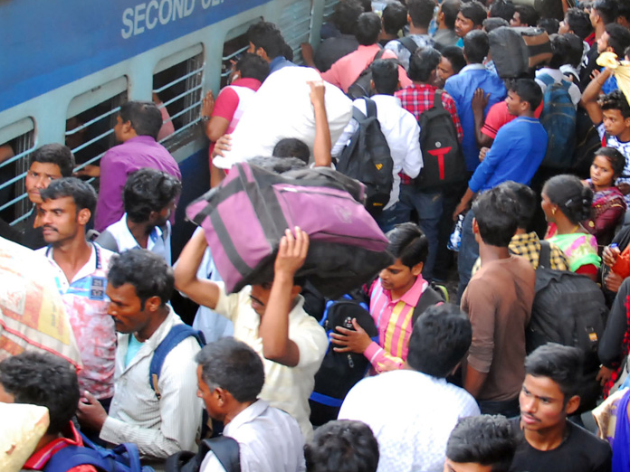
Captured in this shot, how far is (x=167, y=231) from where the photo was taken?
4.08m

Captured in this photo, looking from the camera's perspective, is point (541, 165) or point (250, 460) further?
point (541, 165)

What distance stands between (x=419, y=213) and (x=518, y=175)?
60 cm

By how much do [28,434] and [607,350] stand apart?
7.39ft

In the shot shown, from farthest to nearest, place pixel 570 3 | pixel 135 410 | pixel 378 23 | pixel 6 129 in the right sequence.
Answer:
pixel 570 3 → pixel 378 23 → pixel 6 129 → pixel 135 410

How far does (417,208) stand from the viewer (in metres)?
5.55

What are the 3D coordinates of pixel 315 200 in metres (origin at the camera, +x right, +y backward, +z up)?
(0.00, -3.00, 0.10)

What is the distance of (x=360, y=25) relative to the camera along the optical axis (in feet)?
19.0

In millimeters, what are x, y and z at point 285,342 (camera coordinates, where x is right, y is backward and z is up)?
(-81, -3069, -298)

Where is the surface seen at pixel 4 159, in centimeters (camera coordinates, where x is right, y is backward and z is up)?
(-111, -393, 27)

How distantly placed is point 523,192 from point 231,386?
1455 mm

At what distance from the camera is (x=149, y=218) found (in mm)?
3818

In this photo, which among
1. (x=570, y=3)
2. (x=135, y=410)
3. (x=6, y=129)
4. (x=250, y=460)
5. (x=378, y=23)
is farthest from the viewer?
(x=570, y=3)

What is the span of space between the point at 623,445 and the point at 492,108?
2.91 meters

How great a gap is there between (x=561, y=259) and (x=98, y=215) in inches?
71.3

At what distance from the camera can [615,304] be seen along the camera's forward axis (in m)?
3.70

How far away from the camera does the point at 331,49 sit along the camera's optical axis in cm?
636

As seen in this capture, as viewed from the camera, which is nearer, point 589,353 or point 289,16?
point 589,353

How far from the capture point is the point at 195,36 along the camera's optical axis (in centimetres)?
525

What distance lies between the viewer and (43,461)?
261cm

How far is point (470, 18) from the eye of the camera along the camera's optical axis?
6.45 meters

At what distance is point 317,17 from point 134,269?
406cm

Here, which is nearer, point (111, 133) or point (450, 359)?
point (450, 359)
